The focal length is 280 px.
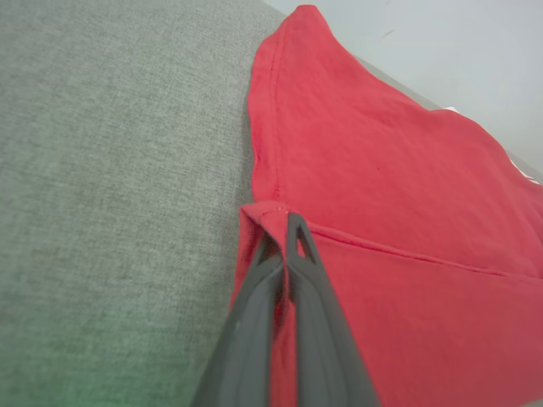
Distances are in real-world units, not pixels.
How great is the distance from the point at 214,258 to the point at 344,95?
0.156 metres

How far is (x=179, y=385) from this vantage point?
8.4 cm

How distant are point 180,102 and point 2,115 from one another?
6.6 centimetres

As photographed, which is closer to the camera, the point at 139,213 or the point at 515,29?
the point at 139,213

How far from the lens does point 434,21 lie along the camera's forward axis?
0.426m

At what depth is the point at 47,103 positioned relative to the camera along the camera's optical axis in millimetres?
107

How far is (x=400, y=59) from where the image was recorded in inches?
18.77

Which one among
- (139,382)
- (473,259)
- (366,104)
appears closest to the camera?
(139,382)

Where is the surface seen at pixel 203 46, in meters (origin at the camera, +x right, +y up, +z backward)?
(-0.040, 0.092, -0.166)

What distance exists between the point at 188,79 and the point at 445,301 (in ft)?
0.599

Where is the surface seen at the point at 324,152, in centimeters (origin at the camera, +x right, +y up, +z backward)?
(3.1, 2.9, -16.0)

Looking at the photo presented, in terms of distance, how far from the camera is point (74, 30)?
0.130 m

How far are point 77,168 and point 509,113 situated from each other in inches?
29.50

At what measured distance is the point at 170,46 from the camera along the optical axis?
0.153 m

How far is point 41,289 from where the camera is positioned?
80 mm

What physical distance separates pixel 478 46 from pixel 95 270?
2.035ft

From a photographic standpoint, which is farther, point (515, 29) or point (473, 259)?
point (515, 29)

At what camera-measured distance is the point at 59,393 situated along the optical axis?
72mm

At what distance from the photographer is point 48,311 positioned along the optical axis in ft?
0.258

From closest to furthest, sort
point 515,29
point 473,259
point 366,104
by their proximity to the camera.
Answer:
point 473,259 → point 366,104 → point 515,29

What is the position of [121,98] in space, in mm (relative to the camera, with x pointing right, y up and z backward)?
(-65, 46, -122)

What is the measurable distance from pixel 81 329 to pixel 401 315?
12.9cm

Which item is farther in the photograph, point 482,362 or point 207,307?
point 482,362
